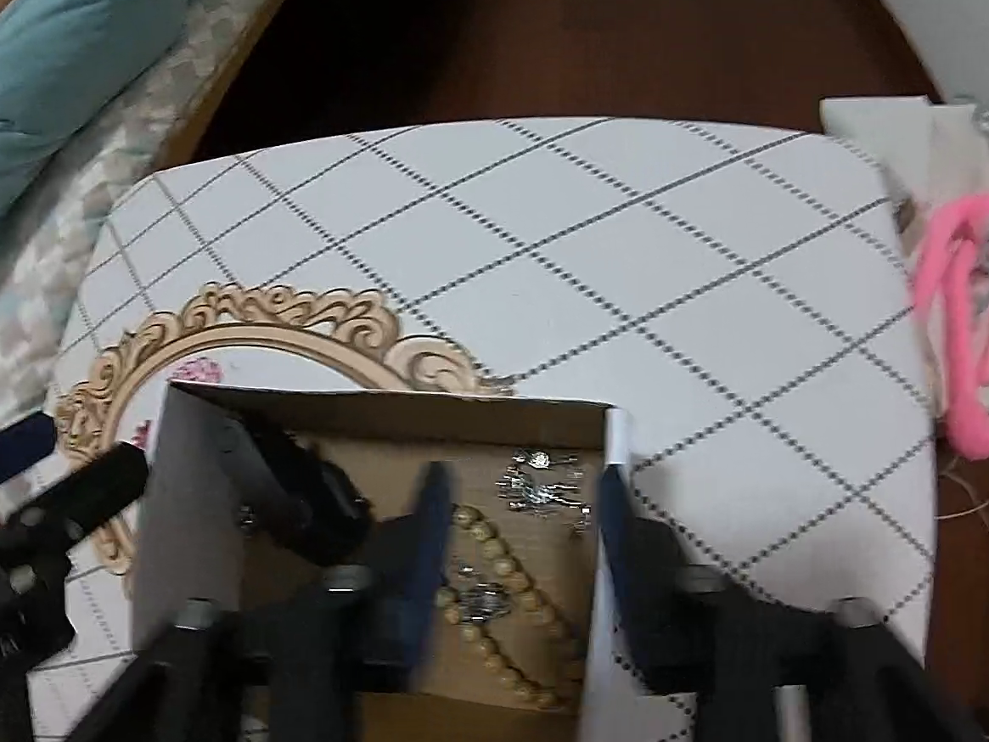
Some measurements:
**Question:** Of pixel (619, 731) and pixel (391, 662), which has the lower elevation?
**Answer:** pixel (619, 731)

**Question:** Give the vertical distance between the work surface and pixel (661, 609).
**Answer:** 13.5 centimeters

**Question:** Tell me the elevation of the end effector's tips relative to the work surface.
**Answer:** 8.7 centimeters

